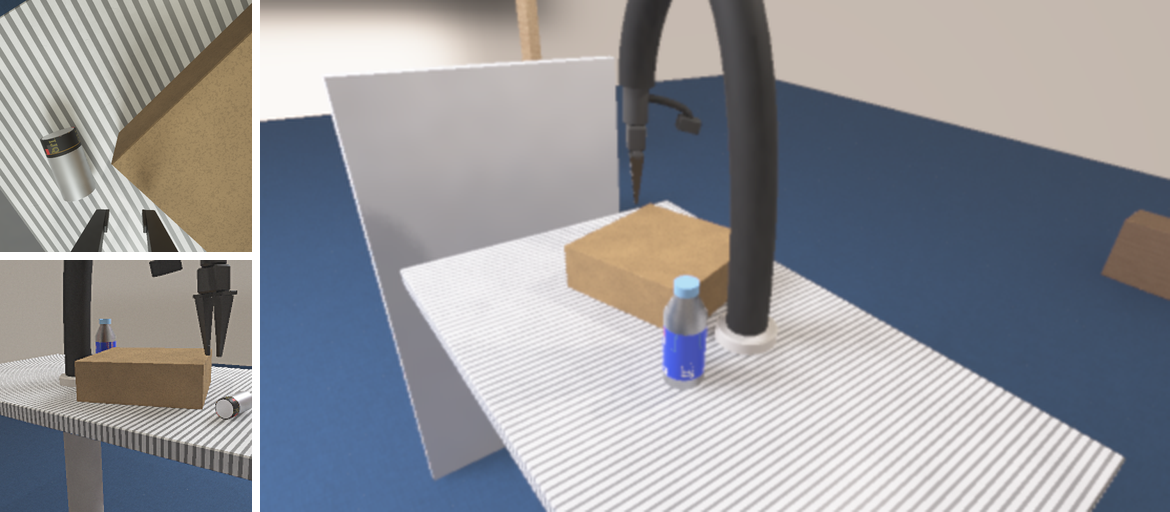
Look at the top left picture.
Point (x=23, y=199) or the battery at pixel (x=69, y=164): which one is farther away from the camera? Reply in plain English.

Out of point (x=23, y=199) and the battery at pixel (x=69, y=164), the one further from the camera is point (x=23, y=199).

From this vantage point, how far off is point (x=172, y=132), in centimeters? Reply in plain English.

In camera coordinates, point (x=172, y=132) has a depth of 14.2 centimetres.

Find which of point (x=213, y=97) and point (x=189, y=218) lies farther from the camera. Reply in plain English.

Of point (x=213, y=97) and point (x=189, y=218), the one sitting further away is point (x=189, y=218).

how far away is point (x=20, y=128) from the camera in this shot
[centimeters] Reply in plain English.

Looking through the camera, point (x=20, y=128) is about 22.5 centimetres away.

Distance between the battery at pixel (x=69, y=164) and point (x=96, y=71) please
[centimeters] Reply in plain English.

Between the battery at pixel (x=69, y=164) and point (x=96, y=71), the distance is 8.7 centimetres.

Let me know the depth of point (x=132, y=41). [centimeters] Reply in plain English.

Point (x=132, y=41) has a depth from the camera of 20.2 centimetres.

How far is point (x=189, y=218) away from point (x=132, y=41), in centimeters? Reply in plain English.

In the real scene, point (x=189, y=218) and point (x=132, y=41) are separated by 15.1 centimetres, point to point.

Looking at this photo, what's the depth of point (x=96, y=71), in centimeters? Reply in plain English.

The depth of point (x=96, y=71) is 20.9 centimetres.

